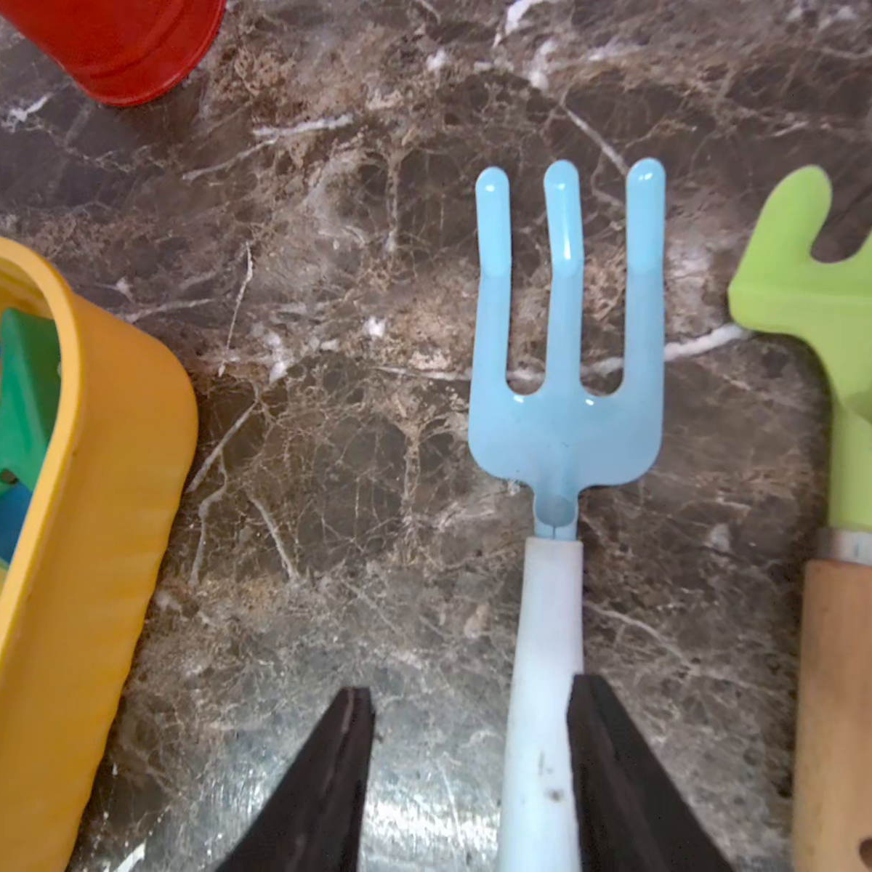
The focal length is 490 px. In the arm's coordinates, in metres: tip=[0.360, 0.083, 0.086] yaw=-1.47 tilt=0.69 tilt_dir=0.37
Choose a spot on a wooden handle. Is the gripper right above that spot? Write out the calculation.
Wooden handle: at (852, 697)
Where the gripper would land: (514, 655)
Error right in the image ≈ 0.087 m
Error up in the image ≈ -0.005 m
Image right, in the arm's axes = (cos(yaw), sin(yaw)) = (cos(-1.47), sin(-1.47)) = (0.101, -0.995)
Image up, in the arm's axes = (-sin(yaw), cos(yaw)) = (0.995, 0.101)
Move = error right × image right + error up × image up = 0.087 × (0.101, -0.995) + (-0.005) × (0.995, 0.101) = (0.004, -0.087) m
Target = tip + move = (0.360, 0.083) + (0.004, -0.087) = (0.364, -0.004) m
Distance to move = √(0.004² + (-0.087)²) = 0.087 m
Lined up (within 0.02 m)? 0.087 ≥ 0.02, so no
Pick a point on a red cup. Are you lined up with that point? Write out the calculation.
Red cup: at (125, 46)
Where the gripper would land: (514, 655)
Error right in the image ≈ -0.163 m
Error up in the image ≈ 0.227 m
Image right, in the arm's axes = (cos(yaw), sin(yaw)) = (cos(-1.47), sin(-1.47)) = (0.101, -0.995)
Image up, in the arm's axes = (-sin(yaw), cos(yaw)) = (0.995, 0.101)
Move = error right × image right + error up × image up = -0.163 × (0.101, -0.995) + 0.227 × (0.995, 0.101) = (0.209, 0.185) m
Target = tip + move = (0.360, 0.083) + (0.209, 0.185) = (0.569, 0.268) m
Distance to move = √(0.209² + 0.185²) = 0.279 m
Lined up (within 0.02 m)? 0.279 ≥ 0.02, so no
